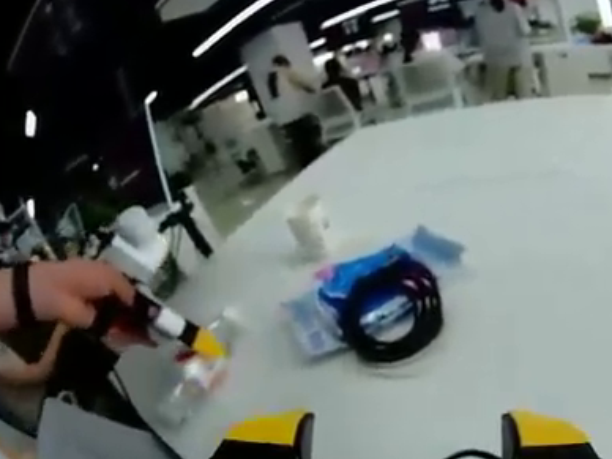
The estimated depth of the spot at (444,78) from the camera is 2.37 m.
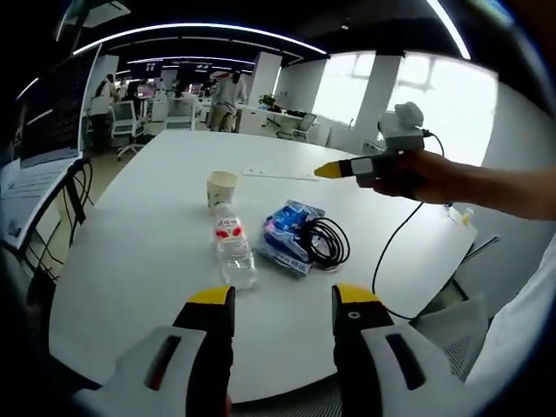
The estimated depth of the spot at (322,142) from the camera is 3.60 m.
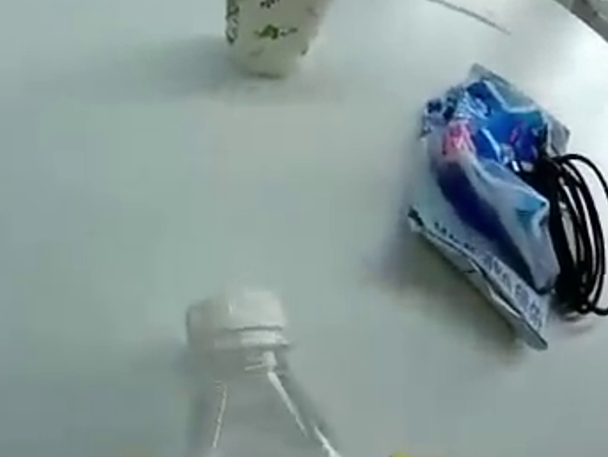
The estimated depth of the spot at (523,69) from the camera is 0.37 m.
